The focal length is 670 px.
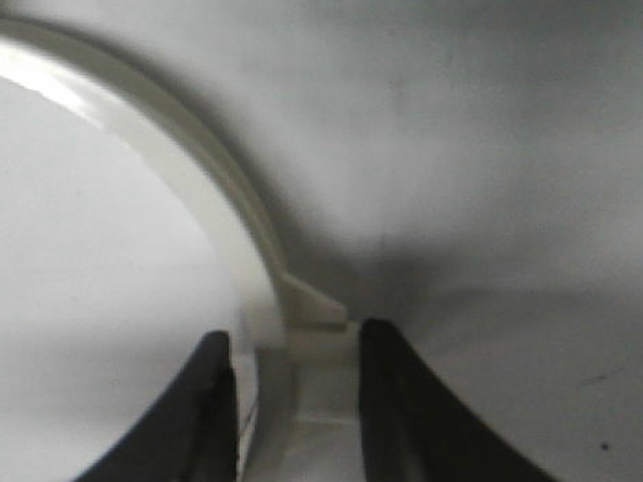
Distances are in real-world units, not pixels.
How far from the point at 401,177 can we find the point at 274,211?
2.4 cm

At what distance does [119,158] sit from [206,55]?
25 millimetres

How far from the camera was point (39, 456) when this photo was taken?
142 millimetres

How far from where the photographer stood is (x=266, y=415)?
0.120 metres

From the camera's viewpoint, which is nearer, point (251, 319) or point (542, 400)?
point (251, 319)

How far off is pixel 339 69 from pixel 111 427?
8.6 centimetres

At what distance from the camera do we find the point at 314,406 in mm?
122

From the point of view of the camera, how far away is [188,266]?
12.9cm

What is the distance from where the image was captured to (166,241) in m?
0.127

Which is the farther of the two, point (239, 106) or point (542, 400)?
point (542, 400)

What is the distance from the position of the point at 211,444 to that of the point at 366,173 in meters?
0.057

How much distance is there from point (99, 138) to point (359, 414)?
0.219 ft

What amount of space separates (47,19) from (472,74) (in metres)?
0.074

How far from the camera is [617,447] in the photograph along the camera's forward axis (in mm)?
143

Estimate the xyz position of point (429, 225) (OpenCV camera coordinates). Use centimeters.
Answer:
(2.0, -0.3, 12.7)

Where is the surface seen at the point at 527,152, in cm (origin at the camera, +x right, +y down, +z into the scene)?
(3.7, -1.6, 12.3)

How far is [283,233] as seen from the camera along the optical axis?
0.127 metres

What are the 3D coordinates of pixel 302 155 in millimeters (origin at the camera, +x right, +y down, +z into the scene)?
(-3, -16, 122)

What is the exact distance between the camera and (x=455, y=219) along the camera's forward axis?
12.7 cm

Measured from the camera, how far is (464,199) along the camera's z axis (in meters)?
0.125
